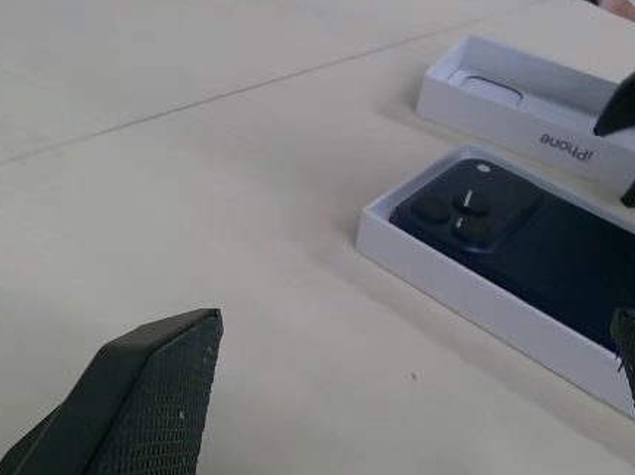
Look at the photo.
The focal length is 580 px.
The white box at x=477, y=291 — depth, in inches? 7.9 in
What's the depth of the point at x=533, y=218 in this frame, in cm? 23.2 cm
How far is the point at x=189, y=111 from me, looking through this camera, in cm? 29.6 cm
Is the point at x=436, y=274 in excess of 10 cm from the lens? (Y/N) Y
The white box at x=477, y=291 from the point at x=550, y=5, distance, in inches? 19.4 in
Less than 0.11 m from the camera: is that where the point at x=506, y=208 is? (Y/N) N
